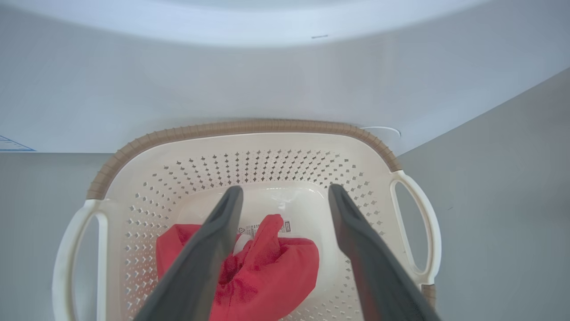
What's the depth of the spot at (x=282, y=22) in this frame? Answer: approx. 12.8 centimetres
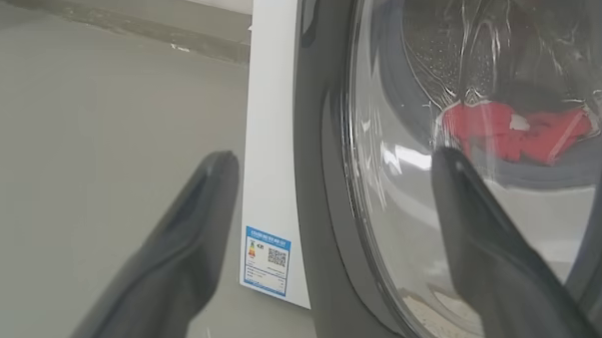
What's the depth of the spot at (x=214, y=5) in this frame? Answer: approx. 153.5 centimetres
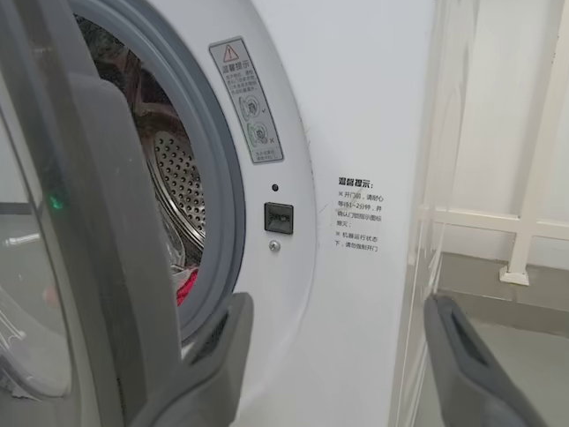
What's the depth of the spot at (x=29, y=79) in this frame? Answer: approx. 14.9 centimetres
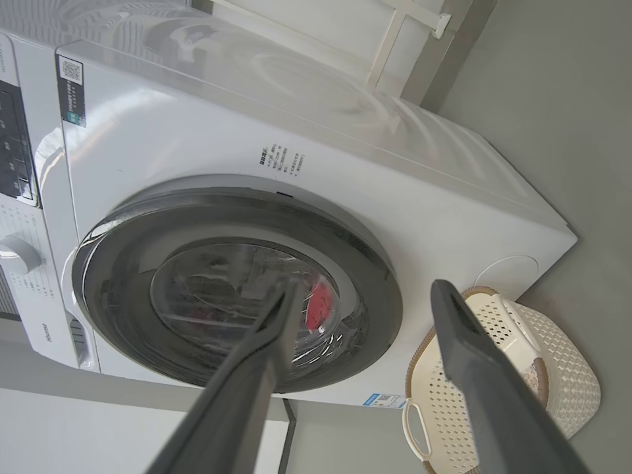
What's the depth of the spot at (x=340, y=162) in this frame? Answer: approx. 38.4 centimetres
